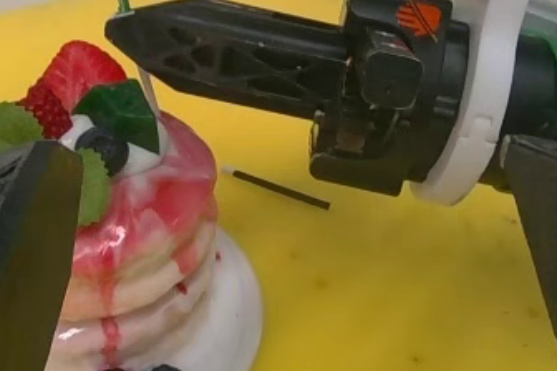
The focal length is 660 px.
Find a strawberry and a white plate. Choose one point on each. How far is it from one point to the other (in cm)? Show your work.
Strawberry: pixel (40, 101), depth ≈ 18.4 cm
White plate: pixel (217, 358), depth ≈ 20.5 cm
Gap in the image plane ≈ 9.4 cm
Depth gap = 20.5 - 18.4 = 2.1 cm
Total distance = sqrt(gap in the image plane^2 + depth gap^2) = sqrt(9.4^2 + 2.1^2) = 9.6 cm
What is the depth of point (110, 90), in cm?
19.2
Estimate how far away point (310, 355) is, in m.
0.22
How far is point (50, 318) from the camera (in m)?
0.08
